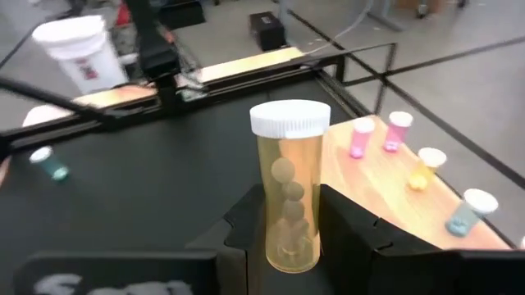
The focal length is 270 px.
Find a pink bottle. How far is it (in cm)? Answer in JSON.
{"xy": [399, 118], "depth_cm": 38.4}
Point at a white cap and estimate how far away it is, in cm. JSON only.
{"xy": [290, 119], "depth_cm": 8.2}
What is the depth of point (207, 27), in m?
3.338
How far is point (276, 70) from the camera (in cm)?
68.0
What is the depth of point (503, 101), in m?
1.902
